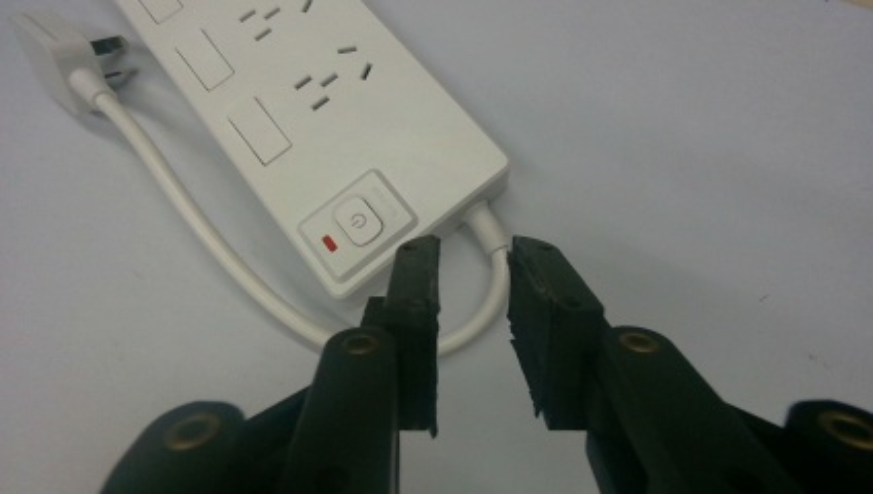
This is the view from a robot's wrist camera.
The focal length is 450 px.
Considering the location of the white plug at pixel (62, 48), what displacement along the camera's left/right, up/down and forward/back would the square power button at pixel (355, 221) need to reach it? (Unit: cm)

12.4 centimeters to the left, then 7.2 centimeters up, then 1.7 centimeters forward

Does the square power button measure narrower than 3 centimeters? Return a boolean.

true

